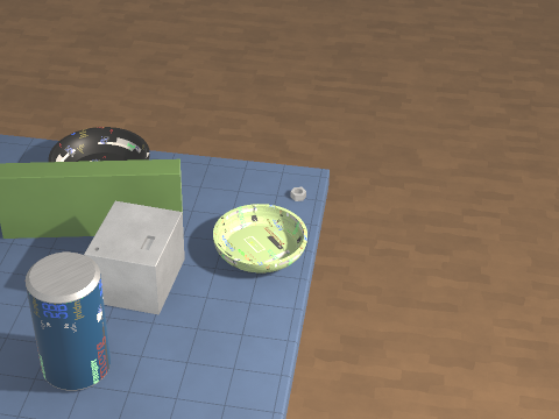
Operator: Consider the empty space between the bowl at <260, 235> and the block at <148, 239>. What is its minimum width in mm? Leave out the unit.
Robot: 32
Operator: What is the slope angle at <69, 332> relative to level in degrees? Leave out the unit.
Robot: 90
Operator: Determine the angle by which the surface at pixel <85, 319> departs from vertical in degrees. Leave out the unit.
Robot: 0
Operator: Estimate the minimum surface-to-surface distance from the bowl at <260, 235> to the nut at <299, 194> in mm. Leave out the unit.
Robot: 50
